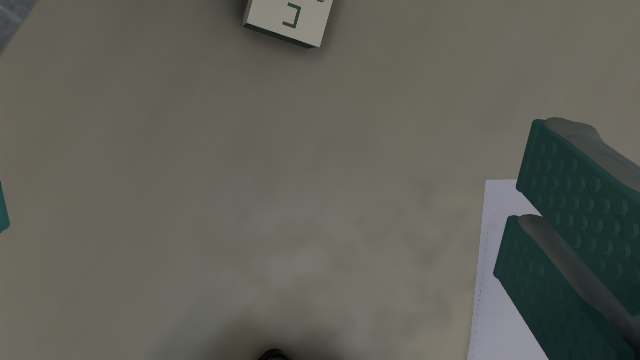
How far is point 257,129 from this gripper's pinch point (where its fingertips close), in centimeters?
13.6

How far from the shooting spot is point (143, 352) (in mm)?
266

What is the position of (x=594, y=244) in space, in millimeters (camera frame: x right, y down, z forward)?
(52, 12, 102)

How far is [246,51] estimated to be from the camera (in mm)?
254

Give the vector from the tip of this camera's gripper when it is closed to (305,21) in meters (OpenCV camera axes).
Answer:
(0.006, -0.074, 0.112)

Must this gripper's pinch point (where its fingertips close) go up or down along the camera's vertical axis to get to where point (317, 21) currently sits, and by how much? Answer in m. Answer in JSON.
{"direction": "up", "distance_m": 0.075}

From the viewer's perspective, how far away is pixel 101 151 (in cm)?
24.3

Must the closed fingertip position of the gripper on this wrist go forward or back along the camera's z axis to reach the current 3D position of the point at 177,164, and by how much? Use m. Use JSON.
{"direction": "forward", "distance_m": 0.124}

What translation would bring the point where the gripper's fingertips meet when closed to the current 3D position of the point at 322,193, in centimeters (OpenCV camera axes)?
(1.4, 0.3, 14.8)

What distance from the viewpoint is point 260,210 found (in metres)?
0.270

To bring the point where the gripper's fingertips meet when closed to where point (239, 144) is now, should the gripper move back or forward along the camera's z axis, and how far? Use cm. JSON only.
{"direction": "forward", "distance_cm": 13.1}

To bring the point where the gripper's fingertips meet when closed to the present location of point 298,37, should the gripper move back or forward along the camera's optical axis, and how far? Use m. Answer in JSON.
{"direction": "forward", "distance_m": 0.112}

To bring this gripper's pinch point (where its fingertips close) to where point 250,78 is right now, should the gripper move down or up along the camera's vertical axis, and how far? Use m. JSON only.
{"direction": "up", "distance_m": 0.052}

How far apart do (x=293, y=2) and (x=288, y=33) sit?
0.013 m

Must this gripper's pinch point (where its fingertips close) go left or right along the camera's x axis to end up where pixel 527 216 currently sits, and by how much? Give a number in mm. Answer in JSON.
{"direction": "right", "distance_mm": 64}

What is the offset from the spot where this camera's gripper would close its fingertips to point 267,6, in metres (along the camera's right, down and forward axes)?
(-0.011, -0.079, 0.106)

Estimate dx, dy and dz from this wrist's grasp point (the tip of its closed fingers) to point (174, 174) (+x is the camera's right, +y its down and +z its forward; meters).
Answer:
(-0.056, -0.006, 0.125)

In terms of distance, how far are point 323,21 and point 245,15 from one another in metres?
0.035

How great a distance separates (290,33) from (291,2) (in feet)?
0.043

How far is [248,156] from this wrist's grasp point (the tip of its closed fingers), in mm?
136
